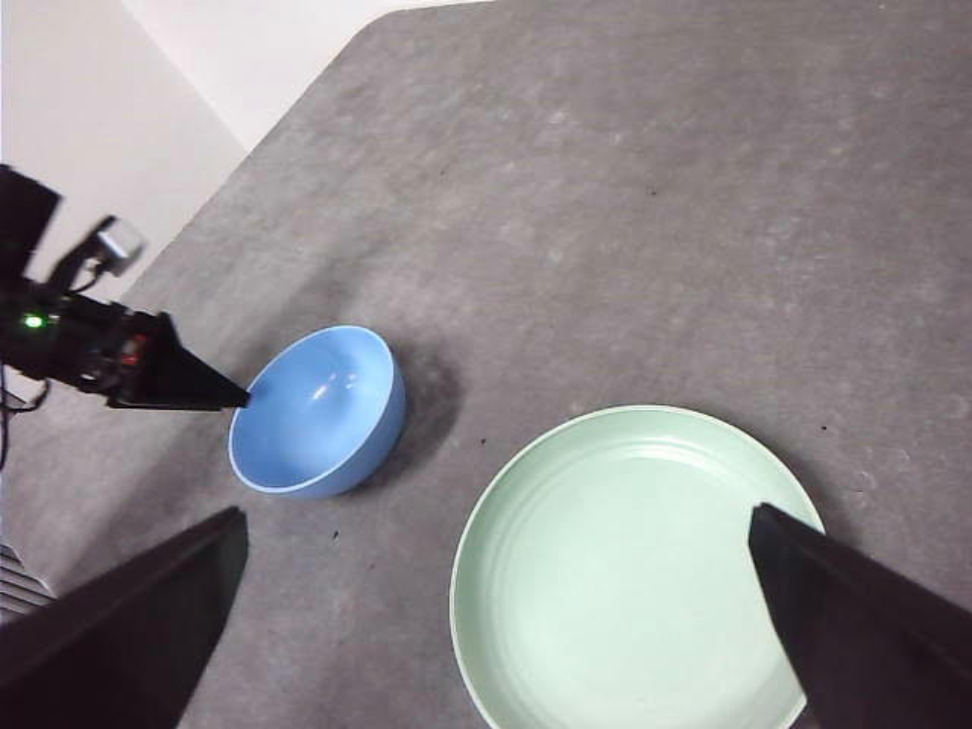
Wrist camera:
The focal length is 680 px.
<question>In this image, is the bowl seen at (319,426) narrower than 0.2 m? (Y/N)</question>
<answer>Y</answer>
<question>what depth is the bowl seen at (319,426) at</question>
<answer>52.1 cm, roughly.</answer>
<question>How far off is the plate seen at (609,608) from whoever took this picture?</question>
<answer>It's roughly 36.6 cm from the lens.</answer>
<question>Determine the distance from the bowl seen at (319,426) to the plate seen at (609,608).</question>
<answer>It comes to 26.2 cm.</answer>
